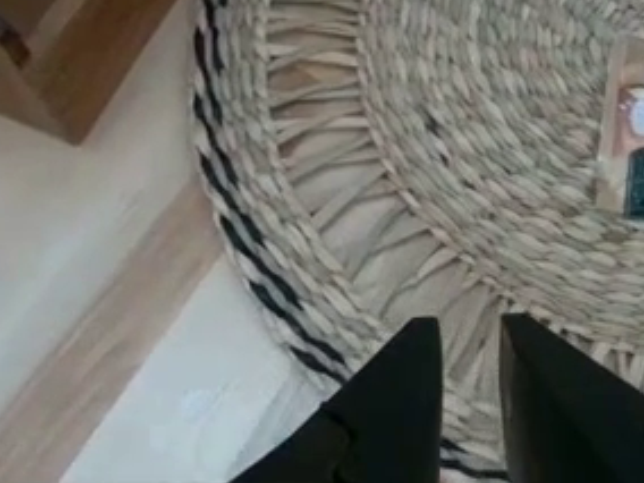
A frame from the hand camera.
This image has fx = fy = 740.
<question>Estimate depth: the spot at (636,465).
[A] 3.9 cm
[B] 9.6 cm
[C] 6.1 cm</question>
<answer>[C]</answer>
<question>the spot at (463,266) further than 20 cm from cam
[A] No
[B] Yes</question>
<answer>[B]</answer>
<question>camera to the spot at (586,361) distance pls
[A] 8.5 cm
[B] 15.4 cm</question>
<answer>[A]</answer>
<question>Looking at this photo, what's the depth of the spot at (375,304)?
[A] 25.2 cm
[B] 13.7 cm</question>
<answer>[A]</answer>
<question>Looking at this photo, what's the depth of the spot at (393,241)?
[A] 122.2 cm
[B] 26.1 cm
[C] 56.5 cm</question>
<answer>[B]</answer>
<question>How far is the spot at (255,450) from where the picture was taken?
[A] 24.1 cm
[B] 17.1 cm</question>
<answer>[A]</answer>
